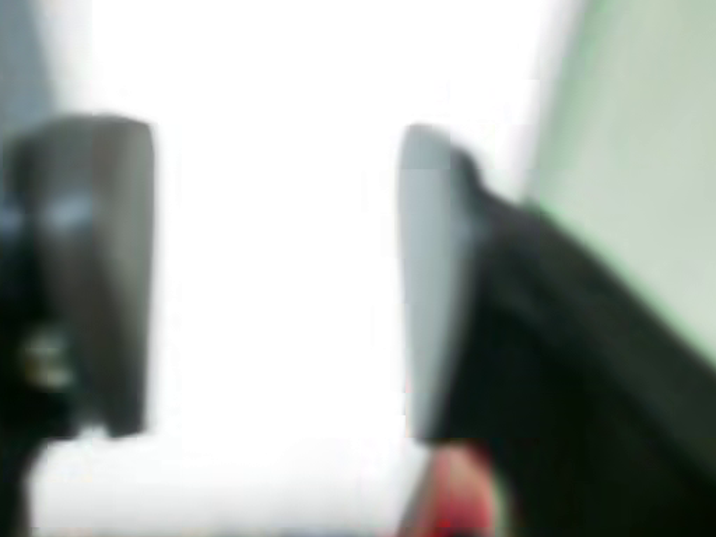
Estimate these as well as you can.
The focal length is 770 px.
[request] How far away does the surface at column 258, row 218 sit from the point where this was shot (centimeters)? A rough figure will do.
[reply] 23 cm.
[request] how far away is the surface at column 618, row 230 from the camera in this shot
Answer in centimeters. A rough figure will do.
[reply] 31 cm.
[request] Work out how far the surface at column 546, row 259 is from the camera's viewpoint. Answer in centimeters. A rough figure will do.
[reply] 9 cm.
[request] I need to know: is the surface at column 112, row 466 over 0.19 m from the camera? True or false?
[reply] True.
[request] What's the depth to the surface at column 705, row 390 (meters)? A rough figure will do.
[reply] 0.07 m.
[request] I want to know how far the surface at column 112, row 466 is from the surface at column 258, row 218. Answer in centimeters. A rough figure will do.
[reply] 9 cm.
